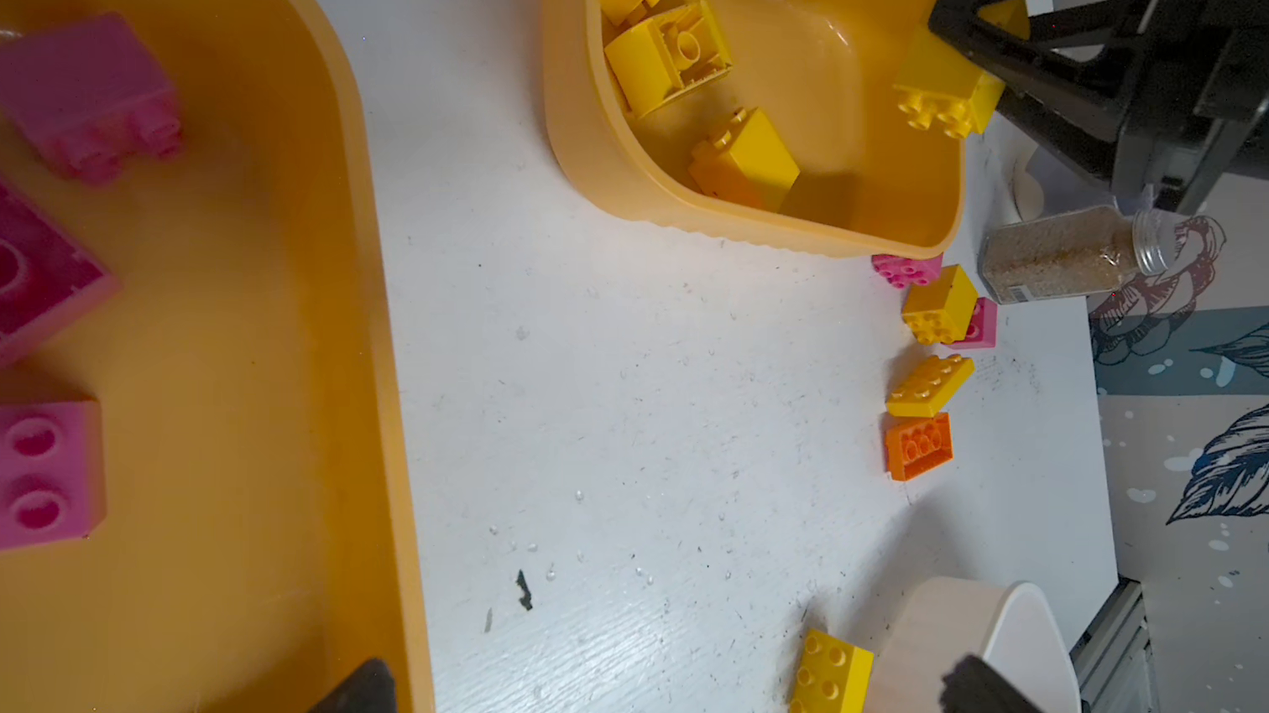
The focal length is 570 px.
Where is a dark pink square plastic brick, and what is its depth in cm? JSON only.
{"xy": [31, 451], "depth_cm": 13.5}
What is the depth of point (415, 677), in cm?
14.4
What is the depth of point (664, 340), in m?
0.277
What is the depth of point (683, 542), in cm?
27.9
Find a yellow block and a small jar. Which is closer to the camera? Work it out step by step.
Yellow block: at (837, 668), depth ~ 30.7 cm
Small jar: at (1078, 252), depth ~ 41.6 cm
Depths: 30.7 < 41.6
Answer: yellow block
